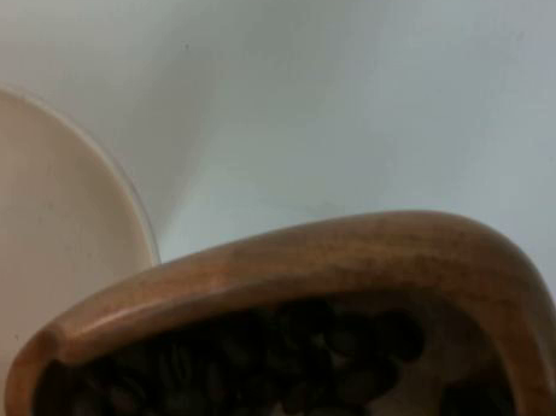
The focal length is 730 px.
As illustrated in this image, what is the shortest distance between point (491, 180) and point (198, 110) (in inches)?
8.40

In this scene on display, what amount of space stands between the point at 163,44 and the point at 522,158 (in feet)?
0.868

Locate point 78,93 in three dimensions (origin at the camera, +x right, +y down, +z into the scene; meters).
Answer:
(-0.143, -0.082, 0.528)

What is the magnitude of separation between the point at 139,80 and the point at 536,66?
0.901ft

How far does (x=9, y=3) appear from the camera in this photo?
51.9 cm

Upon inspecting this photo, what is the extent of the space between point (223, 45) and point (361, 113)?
4.26 inches

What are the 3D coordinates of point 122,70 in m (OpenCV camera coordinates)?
(-0.111, -0.098, 0.525)

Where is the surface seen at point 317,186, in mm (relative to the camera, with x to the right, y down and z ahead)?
(29, -16, 531)

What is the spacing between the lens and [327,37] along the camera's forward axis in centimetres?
51.9

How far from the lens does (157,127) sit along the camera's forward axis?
53.0 cm

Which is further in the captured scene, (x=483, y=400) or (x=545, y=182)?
(x=545, y=182)

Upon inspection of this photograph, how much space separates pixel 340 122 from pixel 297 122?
0.031 metres

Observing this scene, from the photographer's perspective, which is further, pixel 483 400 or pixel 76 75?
pixel 76 75

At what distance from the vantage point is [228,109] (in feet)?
1.729

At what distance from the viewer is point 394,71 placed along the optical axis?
1.711 feet

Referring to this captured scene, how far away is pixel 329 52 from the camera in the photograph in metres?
0.521

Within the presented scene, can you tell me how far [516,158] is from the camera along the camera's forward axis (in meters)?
0.527

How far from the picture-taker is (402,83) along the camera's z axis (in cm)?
52.3

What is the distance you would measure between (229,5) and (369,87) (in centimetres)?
11.3

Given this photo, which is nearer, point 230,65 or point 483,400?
point 483,400

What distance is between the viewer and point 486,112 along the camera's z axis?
0.524 m
